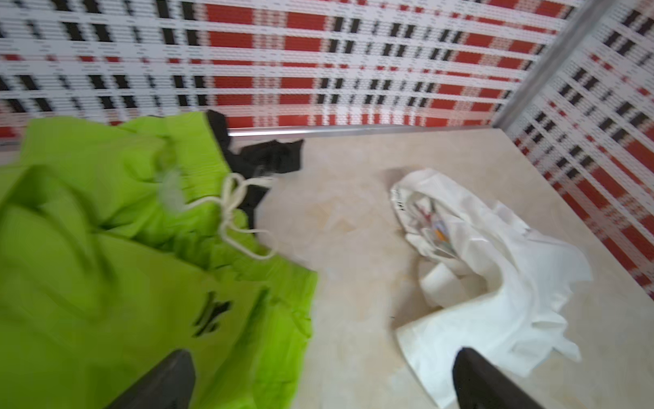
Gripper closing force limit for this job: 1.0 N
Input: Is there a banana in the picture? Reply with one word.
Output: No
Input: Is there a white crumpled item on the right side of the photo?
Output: Yes, a crumpled white item lies on the right side.
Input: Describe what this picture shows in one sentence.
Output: A bright green garment with a pale cord and a crumpled white cloth-like item lie on a light beige surface bordered by white slatted sides, with the dark tips of a gripper at the bottom edge.
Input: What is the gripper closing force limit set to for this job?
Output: 1.0 N
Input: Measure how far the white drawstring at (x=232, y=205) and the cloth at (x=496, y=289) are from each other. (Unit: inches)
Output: 12.1
